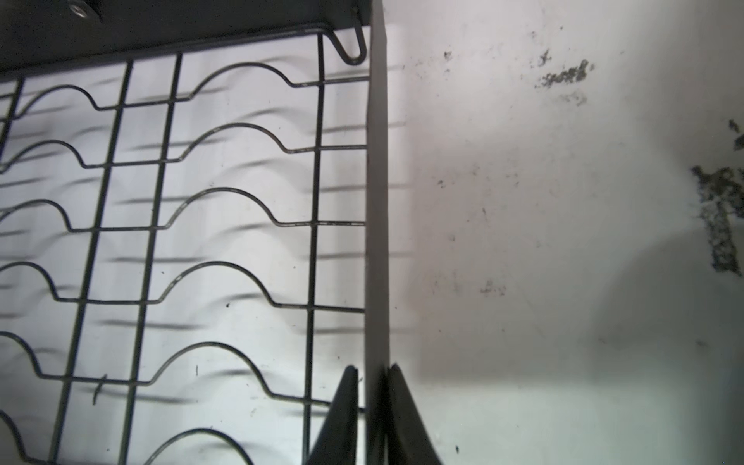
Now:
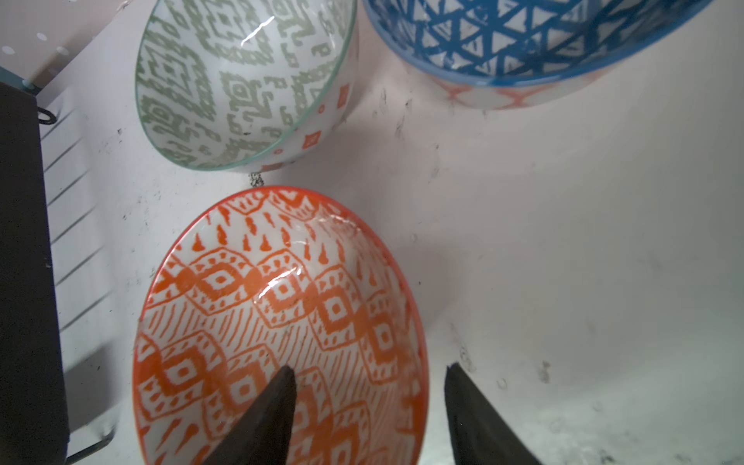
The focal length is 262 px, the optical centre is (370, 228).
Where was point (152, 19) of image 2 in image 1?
out of view
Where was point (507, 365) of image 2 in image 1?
out of view
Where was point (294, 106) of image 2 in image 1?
out of view
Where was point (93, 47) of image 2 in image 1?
out of view
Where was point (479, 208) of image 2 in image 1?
out of view
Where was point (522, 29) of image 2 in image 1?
out of view
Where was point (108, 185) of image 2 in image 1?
[415, 122]
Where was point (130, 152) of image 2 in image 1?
[463, 93]
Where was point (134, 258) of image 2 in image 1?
[452, 248]
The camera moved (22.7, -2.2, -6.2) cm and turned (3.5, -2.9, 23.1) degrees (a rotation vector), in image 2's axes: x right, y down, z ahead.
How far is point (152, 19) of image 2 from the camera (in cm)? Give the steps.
Match in image 1: out of view, so can't triangulate
Depth by eye ≈ 13.5 cm
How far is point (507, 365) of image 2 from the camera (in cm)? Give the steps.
Match in image 1: out of view, so can't triangulate
Depth by eye ≈ 11.6 cm
